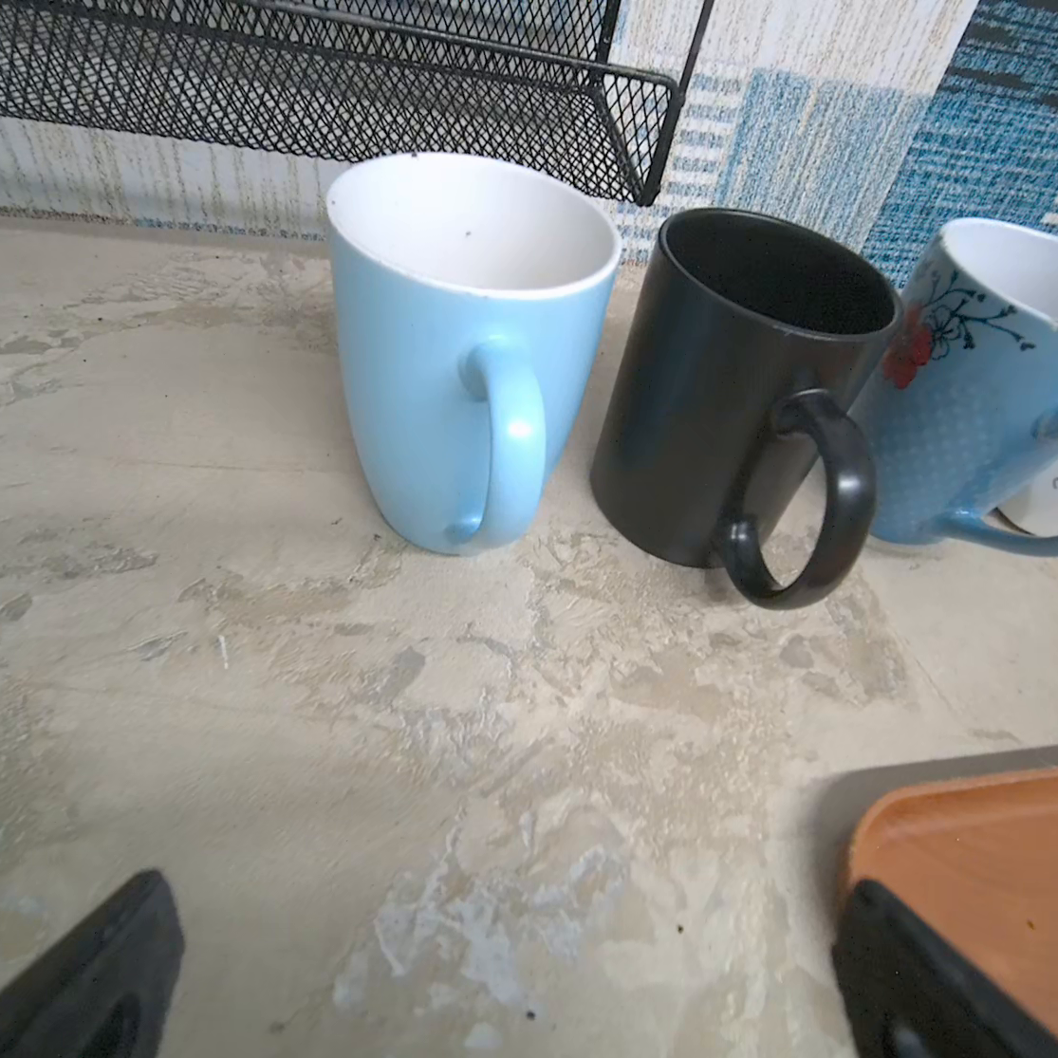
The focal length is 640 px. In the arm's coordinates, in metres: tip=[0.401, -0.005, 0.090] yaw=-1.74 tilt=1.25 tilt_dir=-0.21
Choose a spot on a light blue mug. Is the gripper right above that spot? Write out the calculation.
Light blue mug: at (1034, 329)
Where the gripper would land: (479, 1031)
Error right in the image ≈ 0.158 m
Error up in the image ≈ 0.154 m
Image right, in the arm's axes = (cos(yaw), sin(yaw)) = (cos(-1.74), sin(-1.74)) = (-0.168, -0.986)
Image up, in the arm's axes = (-sin(yaw), cos(yaw)) = (0.986, -0.168)
Move = error right × image right + error up × image up = 0.158 × (-0.168, -0.986) + 0.154 × (0.986, -0.168) = (0.125, -0.182) m
New position = tip + move = (0.401, -0.005) + (0.125, -0.182) = (0.526, -0.187) m
Length of the move = √(0.125² + (-0.182)²) = 0.221 m
Lined up (within 0.02 m)? 0.221 ≥ 0.02, so no
